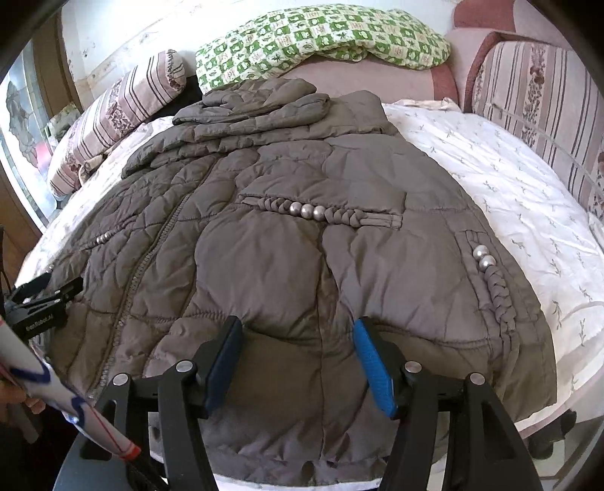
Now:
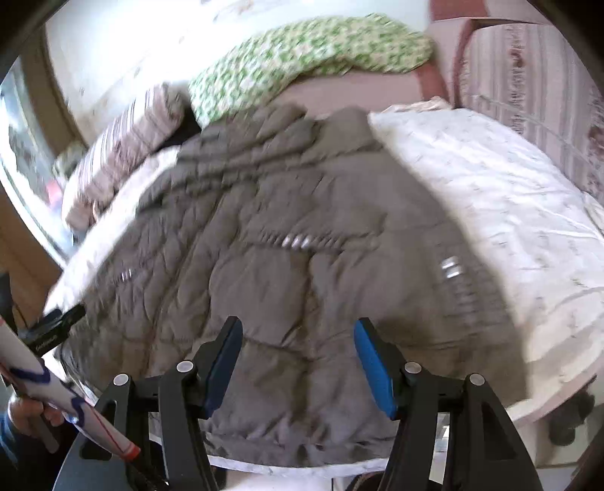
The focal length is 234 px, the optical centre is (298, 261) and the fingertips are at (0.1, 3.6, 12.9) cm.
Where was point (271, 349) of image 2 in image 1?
[276, 341]
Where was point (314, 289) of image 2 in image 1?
[330, 268]
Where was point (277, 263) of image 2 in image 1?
[284, 231]
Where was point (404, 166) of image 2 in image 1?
[422, 151]
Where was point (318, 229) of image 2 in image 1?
[331, 199]
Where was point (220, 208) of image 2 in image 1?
[215, 171]
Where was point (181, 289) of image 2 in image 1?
[161, 255]
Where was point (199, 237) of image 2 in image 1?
[188, 199]
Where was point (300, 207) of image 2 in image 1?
[308, 176]
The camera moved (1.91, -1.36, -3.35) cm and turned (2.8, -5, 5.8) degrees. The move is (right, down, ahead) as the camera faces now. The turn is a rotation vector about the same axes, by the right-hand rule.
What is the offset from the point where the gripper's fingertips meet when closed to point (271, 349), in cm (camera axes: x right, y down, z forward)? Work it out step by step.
Match in image 1: (276, 341)
Lens distortion: small
Without the rotation = (276, 341) rotated by (-2.8, 5, -5.8) degrees = (305, 355)
Disparity in x = 305 − 271 = 34 px
Pixels from centre = 305 − 298 = 7 px
Depth = (focal length × move right − pixels from centre × move ahead) ÷ disparity = (234 × 1.91 − 7 × (-3.35)) ÷ 34 = (446.94 − (-23.45)) ÷ 34 = 470.39 ÷ 34 = 13.8 cm
Right of the camera ≈ -1.7 cm
Down from the camera ≈ 5.6 cm
From the fingertips = (right, down, depth) − fingertips = (-1.7, 5.6, 13.8) − (0.1, 3.6, 12.9) = (-1.8, 2.0, 0.9) cm
Between the fingers? no
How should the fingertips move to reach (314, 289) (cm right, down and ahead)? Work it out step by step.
Match in image 1: (330, 268)
Lens distortion: small
Without the rotation = (330, 268) rotated by (-2.8, 5, -5.8) degrees = (352, 275)
Disparity in x = 352 − 314 = 38 px
Pixels from centre = 352 − 298 = 54 px
Depth = (focal length × move right − pixels from centre × move ahead) ÷ disparity = (234 × 1.91 − 54 × (-3.35)) ÷ 38 = (446.94 − (-180.9)) ÷ 38 = 627.84 ÷ 38 = 16.5 cm
Right of the camera = (x − centre x) × depth ÷ focal length = (314 − 298) × 16.5 ÷ 234 = 1.1 cm
Down from the camera = (y − centre y) × depth ÷ focal length = (289 − 261) × 16.5 ÷ 234 = 2.0 cm
From the fingertips = (right, down, depth) − fingertips = (1.1, 2.0, 16.5) − (0.1, 3.6, 12.9) = (1.0, -1.6, 3.6) cm
Between the fingers? no
